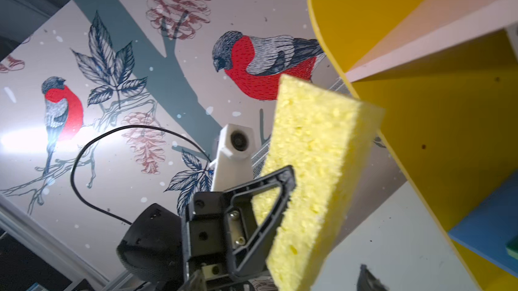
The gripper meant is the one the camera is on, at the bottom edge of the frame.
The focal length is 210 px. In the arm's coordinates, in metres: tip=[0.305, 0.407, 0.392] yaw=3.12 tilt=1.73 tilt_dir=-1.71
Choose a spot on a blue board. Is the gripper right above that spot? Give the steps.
Blue board: pixel (508, 211)
Where the gripper would land: below the picture
Error right in the picture ≈ 0.212 m
Error up in the picture ≈ 0.165 m
Picture right, in the arm's axes = (cos(yaw), sin(yaw)) = (cos(3.12), sin(3.12)) = (-1.000, 0.022)
Picture up, in the arm's axes = (-sin(yaw), cos(yaw)) = (-0.022, -1.000)
Move = error right · picture right + error up · picture up = 0.212 · (-1.000, 0.022) + 0.165 · (-0.022, -1.000) = (-0.216, -0.160) m
Target = tip + move = (0.305, 0.407) + (-0.216, -0.160) = (0.089, 0.247) m
Length of the move = √((-0.216)² + (-0.160)²) = 0.269 m
Lined up (within 0.02 m)? 0.269 ≥ 0.02, so no
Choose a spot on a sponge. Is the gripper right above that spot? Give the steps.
Sponge: pixel (326, 125)
Where the gripper would land: below the picture
Error right in the picture ≈ 0.056 m
Error up in the picture ≈ 0.022 m
Picture right, in the arm's axes = (cos(yaw), sin(yaw)) = (cos(3.12), sin(3.12)) = (-1.000, 0.022)
Picture up, in the arm's axes = (-sin(yaw), cos(yaw)) = (-0.022, -1.000)
Move = error right · picture right + error up · picture up = 0.056 · (-1.000, 0.022) + 0.022 · (-0.022, -1.000) = (-0.056, -0.021) m
Target = tip + move = (0.305, 0.407) + (-0.056, -0.021) = (0.249, 0.386) m
Length of the move = √((-0.056)² + (-0.021)²) = 0.060 m
Lined up (within 0.02 m)? 0.060 ≥ 0.02, so no
